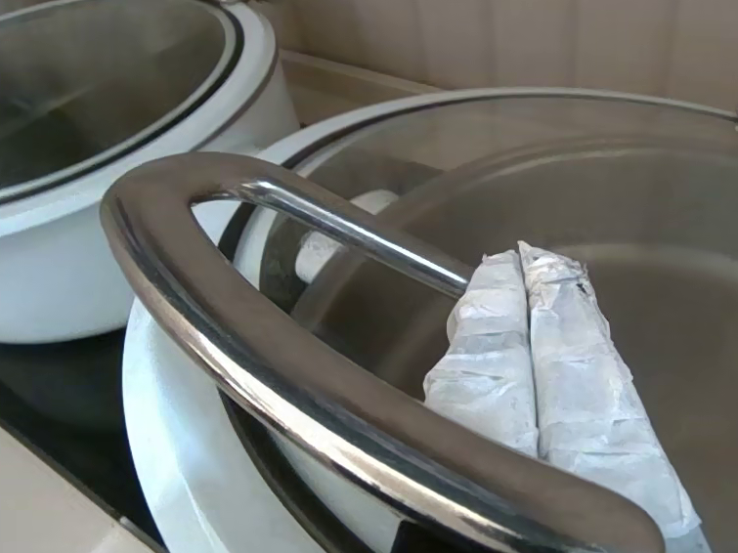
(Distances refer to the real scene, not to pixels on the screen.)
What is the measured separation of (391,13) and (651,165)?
360 mm

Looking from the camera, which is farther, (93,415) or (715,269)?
(93,415)

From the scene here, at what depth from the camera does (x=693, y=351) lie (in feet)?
0.90

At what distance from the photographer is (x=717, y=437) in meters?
0.25

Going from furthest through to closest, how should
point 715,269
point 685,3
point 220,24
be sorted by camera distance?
point 220,24 → point 685,3 → point 715,269

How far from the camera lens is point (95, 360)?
0.46 m

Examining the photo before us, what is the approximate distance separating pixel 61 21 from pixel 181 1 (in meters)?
0.12

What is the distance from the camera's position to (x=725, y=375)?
263 mm

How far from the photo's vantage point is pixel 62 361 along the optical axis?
46.3 centimetres

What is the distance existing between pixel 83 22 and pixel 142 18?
5.8 cm

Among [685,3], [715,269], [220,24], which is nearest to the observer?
[715,269]

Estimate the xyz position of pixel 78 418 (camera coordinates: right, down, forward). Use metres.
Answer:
(-0.179, 0.090, 0.423)

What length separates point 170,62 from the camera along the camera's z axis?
0.58 meters

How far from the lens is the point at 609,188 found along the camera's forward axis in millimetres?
299

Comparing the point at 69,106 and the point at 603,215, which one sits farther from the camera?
the point at 69,106

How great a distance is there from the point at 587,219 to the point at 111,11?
0.49m

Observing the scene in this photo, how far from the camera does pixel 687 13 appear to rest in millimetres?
401

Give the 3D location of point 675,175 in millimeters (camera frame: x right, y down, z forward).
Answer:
(150, -50, 290)

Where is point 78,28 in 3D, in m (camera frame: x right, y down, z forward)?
(-0.252, -0.218, 0.611)

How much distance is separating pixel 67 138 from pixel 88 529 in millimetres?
350

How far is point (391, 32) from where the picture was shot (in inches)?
23.40

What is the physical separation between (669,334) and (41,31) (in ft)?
1.94
